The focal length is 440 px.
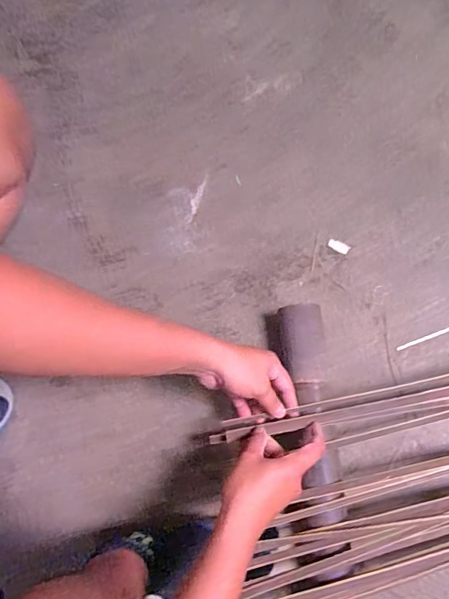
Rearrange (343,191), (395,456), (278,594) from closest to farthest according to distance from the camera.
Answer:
(278,594) → (395,456) → (343,191)

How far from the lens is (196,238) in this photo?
2.411 ft

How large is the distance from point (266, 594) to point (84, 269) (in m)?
0.52

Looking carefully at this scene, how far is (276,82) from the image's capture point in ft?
2.66

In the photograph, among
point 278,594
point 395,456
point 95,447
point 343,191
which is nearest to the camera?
point 278,594

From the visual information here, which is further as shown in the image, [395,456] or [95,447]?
[95,447]

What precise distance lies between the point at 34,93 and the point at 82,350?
583 mm

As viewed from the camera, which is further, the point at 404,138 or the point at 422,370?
the point at 404,138

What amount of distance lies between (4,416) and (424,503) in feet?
1.96

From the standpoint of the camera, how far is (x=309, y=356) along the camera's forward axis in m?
0.60

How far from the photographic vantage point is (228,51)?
0.84m

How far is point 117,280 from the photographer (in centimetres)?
72.0

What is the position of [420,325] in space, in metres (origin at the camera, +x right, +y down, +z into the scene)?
(0.306, 0.044, 0.636)

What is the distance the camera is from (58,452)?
0.66m

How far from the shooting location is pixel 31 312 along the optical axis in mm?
399

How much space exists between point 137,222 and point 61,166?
0.15 metres

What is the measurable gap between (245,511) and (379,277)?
415 mm

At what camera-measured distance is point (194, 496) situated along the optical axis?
614mm

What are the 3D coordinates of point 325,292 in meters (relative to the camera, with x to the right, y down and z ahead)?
(0.164, -0.006, 0.676)

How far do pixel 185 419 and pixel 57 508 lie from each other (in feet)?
0.71

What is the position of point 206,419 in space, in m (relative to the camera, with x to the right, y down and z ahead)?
(-0.021, 0.180, 0.638)

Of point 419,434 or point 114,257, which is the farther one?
point 114,257

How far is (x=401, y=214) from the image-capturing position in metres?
0.71
